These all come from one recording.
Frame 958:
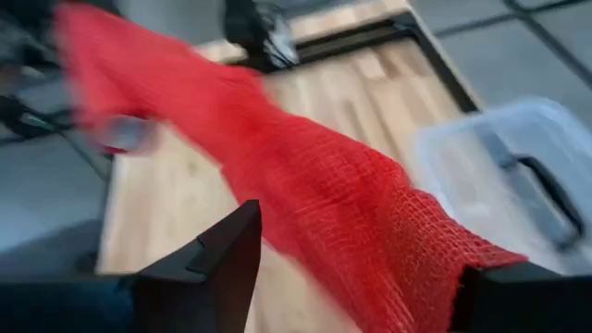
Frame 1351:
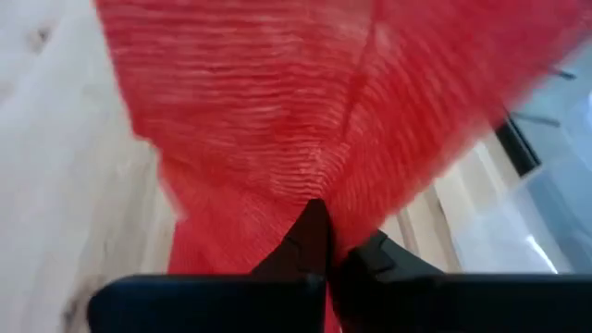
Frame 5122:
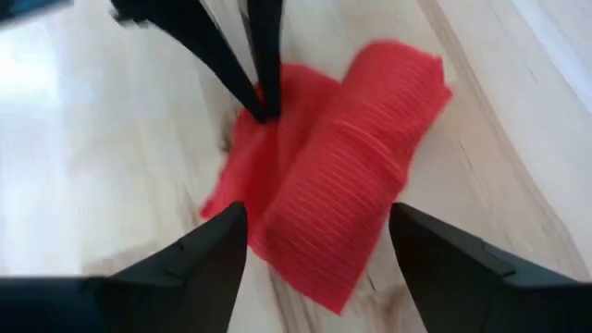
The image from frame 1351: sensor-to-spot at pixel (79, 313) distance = 17.4 cm
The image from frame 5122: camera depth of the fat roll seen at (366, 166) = 10.8 cm
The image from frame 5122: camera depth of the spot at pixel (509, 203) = 13.0 cm
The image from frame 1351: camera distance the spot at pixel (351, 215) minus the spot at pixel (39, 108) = -15.1 cm
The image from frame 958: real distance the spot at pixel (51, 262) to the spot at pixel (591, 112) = 202.2 cm
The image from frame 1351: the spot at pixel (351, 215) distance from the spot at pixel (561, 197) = 40.9 cm
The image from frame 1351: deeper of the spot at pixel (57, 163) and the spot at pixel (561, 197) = the spot at pixel (561, 197)
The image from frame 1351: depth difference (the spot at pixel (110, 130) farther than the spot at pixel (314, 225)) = 16.4 cm
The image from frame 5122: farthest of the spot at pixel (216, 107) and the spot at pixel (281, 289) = the spot at pixel (216, 107)
